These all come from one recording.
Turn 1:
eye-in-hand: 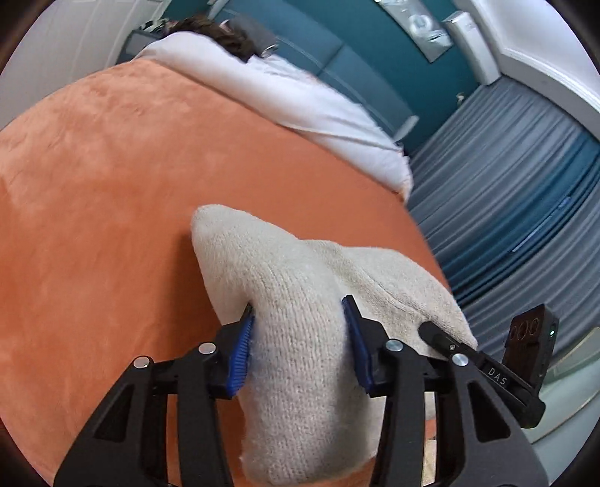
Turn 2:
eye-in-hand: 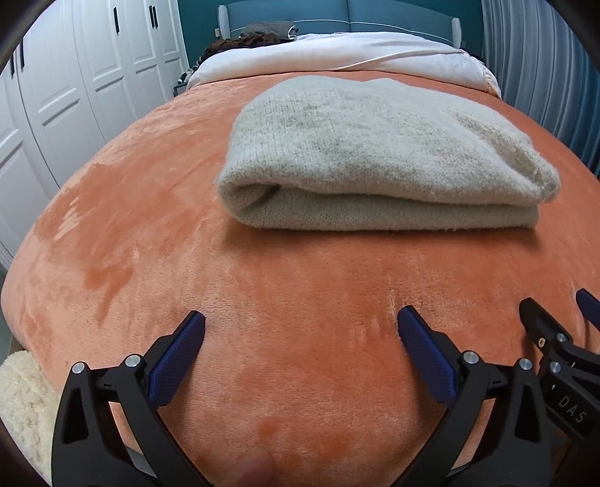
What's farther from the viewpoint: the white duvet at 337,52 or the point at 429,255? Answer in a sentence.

My answer is the white duvet at 337,52.

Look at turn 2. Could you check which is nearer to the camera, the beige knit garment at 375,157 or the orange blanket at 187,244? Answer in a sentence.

The beige knit garment is in front.

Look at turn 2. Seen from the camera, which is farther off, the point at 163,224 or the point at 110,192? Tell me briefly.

Probably the point at 110,192.

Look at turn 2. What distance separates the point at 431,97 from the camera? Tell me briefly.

About 0.161 meters.

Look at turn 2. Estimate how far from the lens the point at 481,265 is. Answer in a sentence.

It's about 0.113 meters away.

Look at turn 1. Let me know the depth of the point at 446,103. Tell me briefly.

Maybe 1.638 meters.

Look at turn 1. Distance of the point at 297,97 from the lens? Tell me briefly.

Around 0.786 meters.

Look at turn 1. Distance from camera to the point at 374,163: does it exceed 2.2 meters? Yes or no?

No.

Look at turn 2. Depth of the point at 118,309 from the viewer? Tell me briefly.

Estimated at 0.103 meters.

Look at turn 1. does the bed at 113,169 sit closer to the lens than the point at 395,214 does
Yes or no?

Yes.

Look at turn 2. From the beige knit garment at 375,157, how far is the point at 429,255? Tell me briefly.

Roughly 0.065 meters in a straight line.

